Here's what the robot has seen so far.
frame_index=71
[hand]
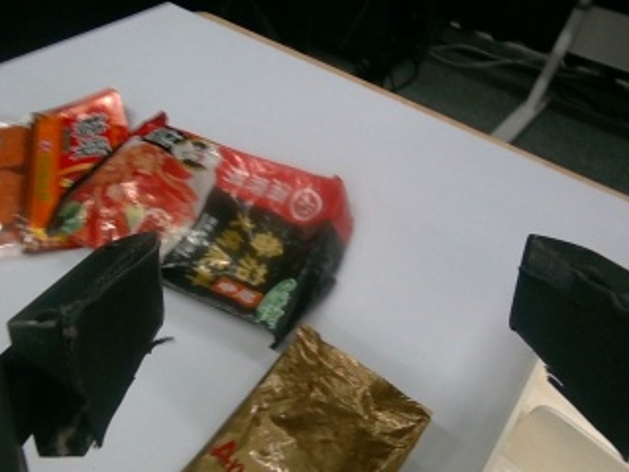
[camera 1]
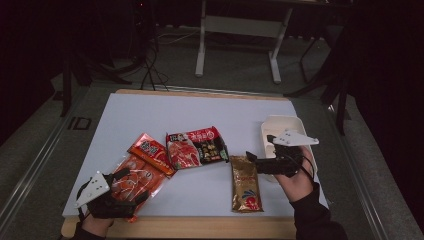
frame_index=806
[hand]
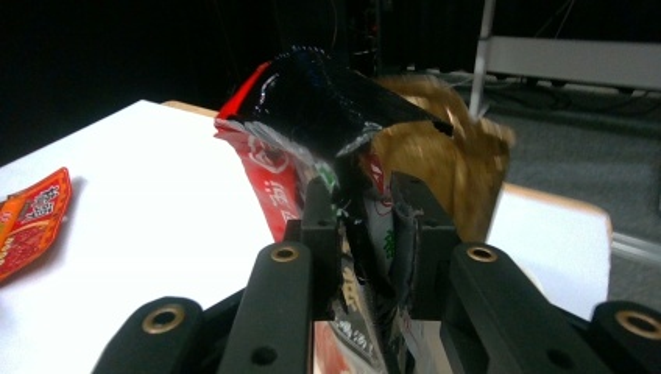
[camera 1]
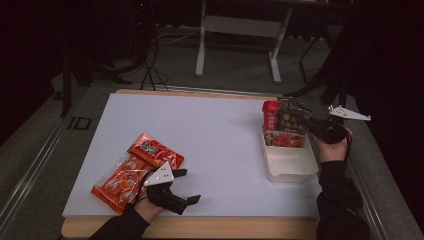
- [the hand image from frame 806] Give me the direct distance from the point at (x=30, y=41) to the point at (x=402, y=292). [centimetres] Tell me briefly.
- Approximately 139.5 cm.
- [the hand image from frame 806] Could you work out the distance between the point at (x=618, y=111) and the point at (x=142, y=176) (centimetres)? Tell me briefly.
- Just about 198.9 cm.
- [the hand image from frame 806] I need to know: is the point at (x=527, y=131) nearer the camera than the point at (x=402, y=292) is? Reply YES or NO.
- NO.
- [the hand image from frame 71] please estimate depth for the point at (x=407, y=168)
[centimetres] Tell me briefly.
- Somewhere near 41.2 cm.
